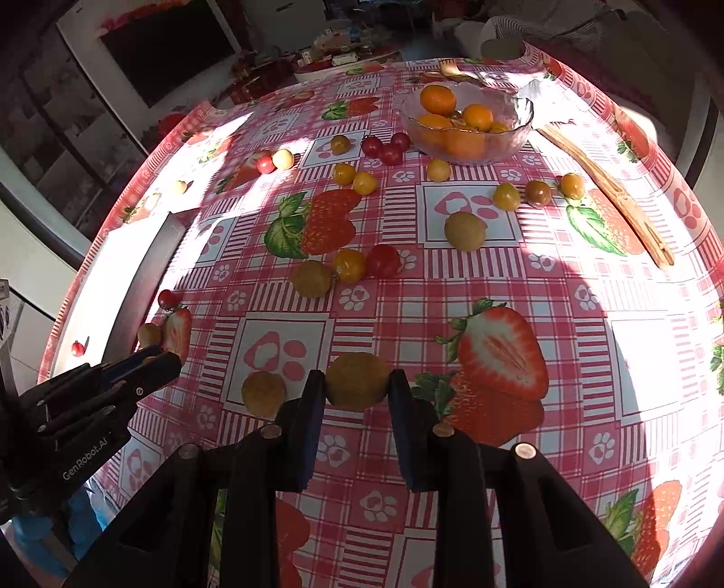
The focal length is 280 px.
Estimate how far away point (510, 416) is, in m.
0.12
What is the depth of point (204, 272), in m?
0.24
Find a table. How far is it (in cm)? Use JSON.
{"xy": [498, 281], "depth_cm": 15.7}
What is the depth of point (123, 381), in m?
0.11
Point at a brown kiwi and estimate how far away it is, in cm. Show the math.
Position in the image: (358, 379)
Endpoints: (326, 382), (388, 382)
Size in pixels = 388 - 326 = 62 px
Actual size ~ 2.5 cm
Distance = focal length * actual size / size in pixels = 280 * 2.5 / 62 = 11.3 cm
